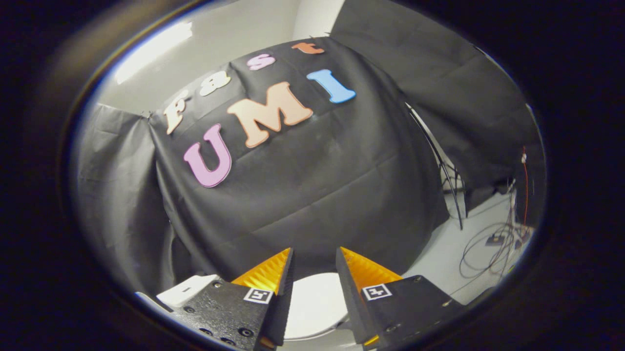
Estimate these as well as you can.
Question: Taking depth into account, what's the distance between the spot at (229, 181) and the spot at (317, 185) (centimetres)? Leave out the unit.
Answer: 39.9

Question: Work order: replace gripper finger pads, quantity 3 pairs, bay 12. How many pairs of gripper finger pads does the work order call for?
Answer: The work order calls for 3 pairs of gripper finger pads.

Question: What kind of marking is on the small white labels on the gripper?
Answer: Black-and-white square marker patterns

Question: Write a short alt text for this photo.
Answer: A fisheye view of a two-fingered gripper in front of a dark cloth with colourful letters on it.

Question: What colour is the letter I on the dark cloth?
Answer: Light blue

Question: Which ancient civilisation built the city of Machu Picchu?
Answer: The Inca

